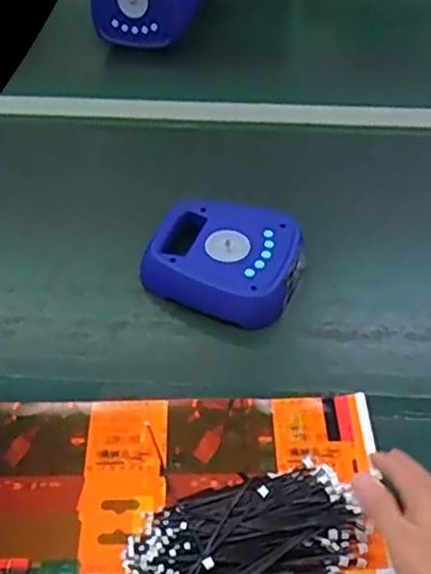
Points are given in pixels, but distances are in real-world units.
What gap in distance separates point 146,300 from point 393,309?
11.04 inches

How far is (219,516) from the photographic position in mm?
517

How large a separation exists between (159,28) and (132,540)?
810 millimetres

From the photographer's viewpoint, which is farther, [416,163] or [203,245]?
[416,163]

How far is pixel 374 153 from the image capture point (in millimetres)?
915

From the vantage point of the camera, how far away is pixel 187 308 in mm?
710

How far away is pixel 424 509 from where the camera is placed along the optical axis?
44.8 cm

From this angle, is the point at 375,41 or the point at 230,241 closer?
the point at 230,241

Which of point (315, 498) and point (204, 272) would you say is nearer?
point (315, 498)

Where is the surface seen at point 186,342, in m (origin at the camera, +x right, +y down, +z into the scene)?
(-0.032, 0.062, 0.692)

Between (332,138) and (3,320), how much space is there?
52.7cm

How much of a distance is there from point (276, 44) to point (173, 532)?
116.8 centimetres

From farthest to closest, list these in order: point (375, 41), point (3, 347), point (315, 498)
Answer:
point (375, 41) → point (3, 347) → point (315, 498)

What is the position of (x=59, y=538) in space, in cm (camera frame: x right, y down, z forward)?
(-13.3, 21.5, 52.0)

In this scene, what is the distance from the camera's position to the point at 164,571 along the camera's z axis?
48.3cm

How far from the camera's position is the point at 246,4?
1.338 meters

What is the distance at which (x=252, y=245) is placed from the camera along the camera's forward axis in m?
0.728

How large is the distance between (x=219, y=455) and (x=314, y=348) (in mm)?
181

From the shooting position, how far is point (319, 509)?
51.6 centimetres

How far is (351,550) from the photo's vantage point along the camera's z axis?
50.9 centimetres

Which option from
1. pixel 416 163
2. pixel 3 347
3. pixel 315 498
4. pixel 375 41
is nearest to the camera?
pixel 315 498

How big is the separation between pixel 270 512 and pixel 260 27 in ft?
3.711

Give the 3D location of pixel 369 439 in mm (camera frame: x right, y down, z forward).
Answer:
(144, 143, 583)
